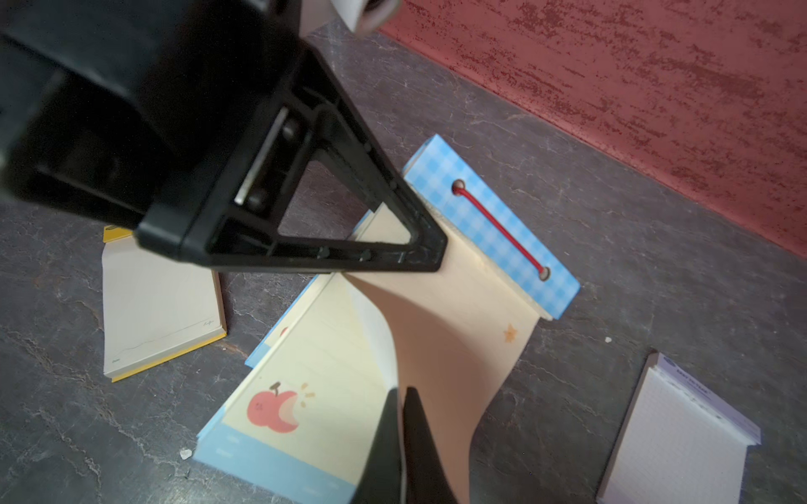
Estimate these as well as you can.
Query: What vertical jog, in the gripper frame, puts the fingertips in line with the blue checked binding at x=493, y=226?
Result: Up: 0.044 m
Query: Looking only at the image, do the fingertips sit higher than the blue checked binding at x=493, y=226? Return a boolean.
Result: False
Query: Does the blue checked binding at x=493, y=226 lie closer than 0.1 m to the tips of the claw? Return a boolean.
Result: True
